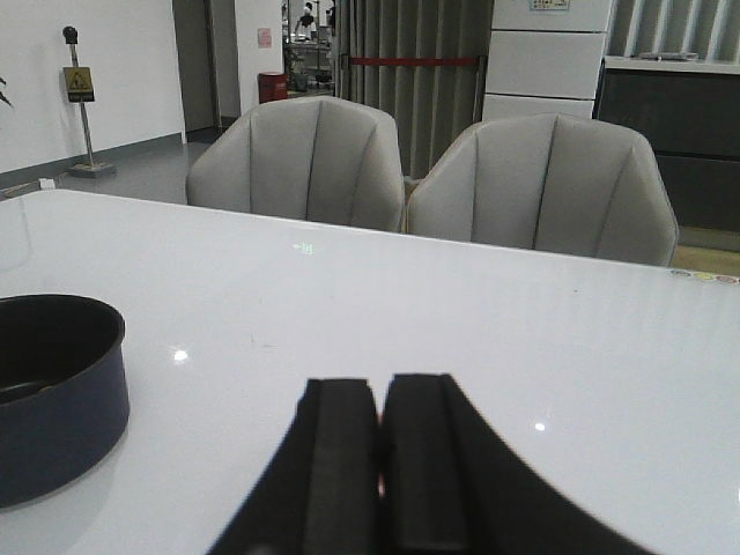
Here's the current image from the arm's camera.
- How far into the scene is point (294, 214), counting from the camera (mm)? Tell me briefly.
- The range from the camera to point (294, 214) is 1292 millimetres.
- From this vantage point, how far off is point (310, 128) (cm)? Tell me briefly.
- The camera sees point (310, 128) at a depth of 127.1 centimetres.
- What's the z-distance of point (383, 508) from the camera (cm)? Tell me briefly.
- In this image, the depth of point (383, 508) is roughly 8.8 centimetres.
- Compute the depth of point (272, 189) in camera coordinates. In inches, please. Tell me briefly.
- The distance between the lens and point (272, 189) is 50.3 inches.
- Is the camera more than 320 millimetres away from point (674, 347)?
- yes
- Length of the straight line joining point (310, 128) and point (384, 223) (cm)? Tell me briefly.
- The distance of point (310, 128) from point (384, 223) is about 30.6 centimetres.
